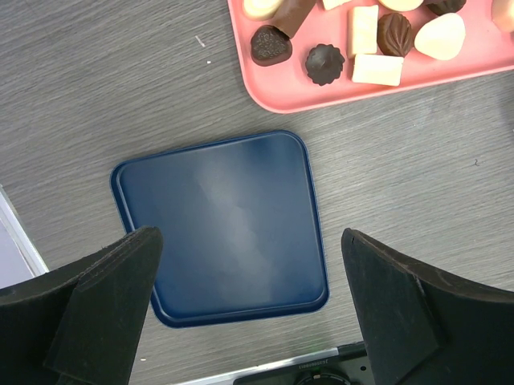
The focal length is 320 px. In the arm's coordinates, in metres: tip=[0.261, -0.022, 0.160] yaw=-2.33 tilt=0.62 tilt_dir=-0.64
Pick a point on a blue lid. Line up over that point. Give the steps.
Blue lid: pixel (221, 228)
Spot straight below the gripper: (266, 173)
Gap right in the image ≈ -0.045 m
Gap up in the image ≈ -0.056 m
Image right, in the arm's axes = (cos(yaw), sin(yaw)) = (cos(-2.33), sin(-2.33)) = (-0.688, -0.725)
Image up, in the arm's axes = (-sin(yaw), cos(yaw)) = (0.725, -0.688)
Move = gap right × image right + gap up × image up = -0.045 × (-0.688, -0.725) + (-0.056) × (0.725, -0.688) = (-0.010, 0.071) m
Target = tip + move = (0.261, -0.022) + (-0.010, 0.071) = (0.251, 0.049) m
Length of the move = √((-0.010)² + 0.071²) = 0.072 m
Lined up to begin with (within 0.02 m)? 0.072 ≥ 0.02, so no
